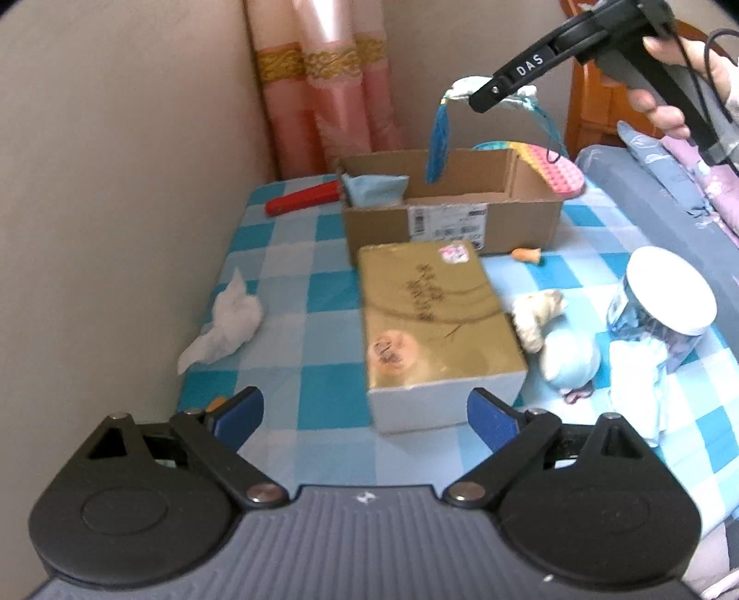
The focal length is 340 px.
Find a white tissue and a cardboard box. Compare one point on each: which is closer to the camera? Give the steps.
White tissue: at (237, 311), depth ≈ 28.2 cm
Cardboard box: at (439, 336), depth ≈ 20.2 cm
Depths: 20.2 < 28.2
Closer: cardboard box
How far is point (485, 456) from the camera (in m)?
0.20
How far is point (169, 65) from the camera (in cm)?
23.1
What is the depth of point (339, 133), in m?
0.52
